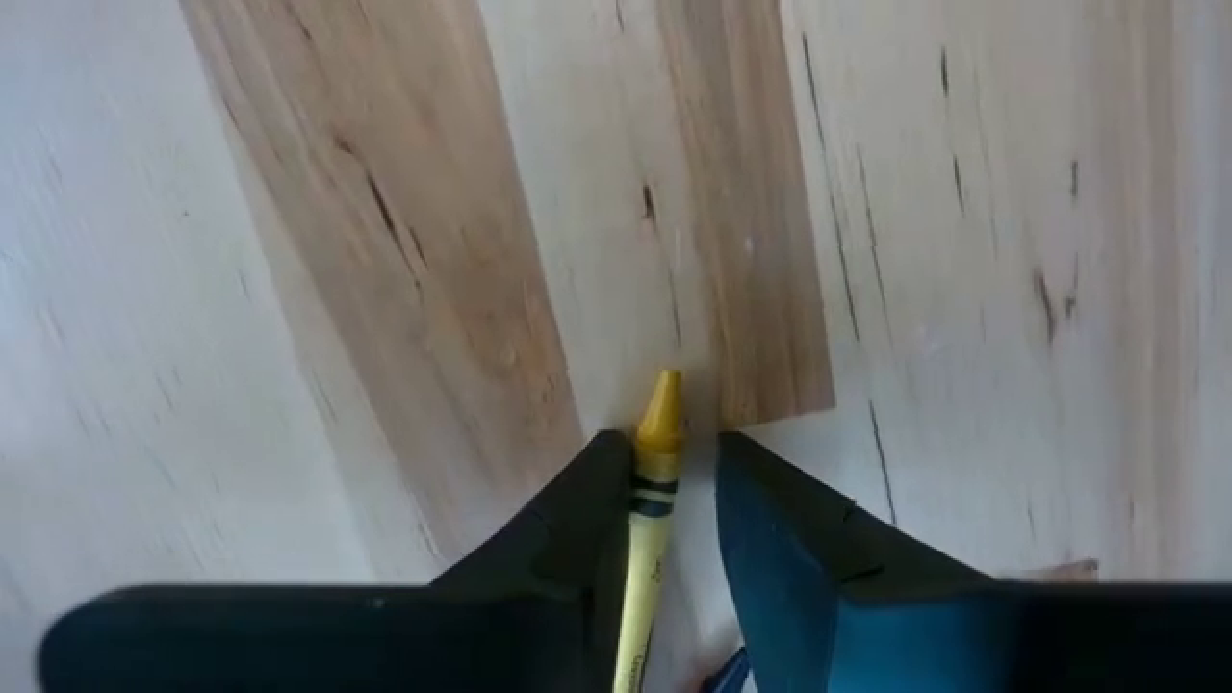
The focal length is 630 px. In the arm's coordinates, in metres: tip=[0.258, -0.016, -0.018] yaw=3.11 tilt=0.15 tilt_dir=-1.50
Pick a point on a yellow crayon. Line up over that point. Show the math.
Yellow crayon: pixel (655, 505)
Going straight down, the gripper lands at: (678, 460)
Gap right in the picture ≈ -0.004 m
Gap up in the picture ≈ -0.005 m
Picture right, in the arm's axes = (cos(yaw), sin(yaw)) = (cos(3.11), sin(3.11)) = (-1.000, 0.032)
Picture up, in the arm's axes = (-sin(yaw), cos(yaw)) = (-0.032, -1.000)
Move = gap right · picture right + gap up · picture up = -0.004 · (-1.000, 0.032) + (-0.005) · (-0.032, -1.000) = (0.004, 0.005) m
Target = tip + move = (0.258, -0.016) + (0.004, 0.005) = (0.262, -0.011) m
Length of the move = √(0.004² + 0.005²) = 0.006 m
Lined up already (within 0.02 m)? 0.006 < 0.02, so yes
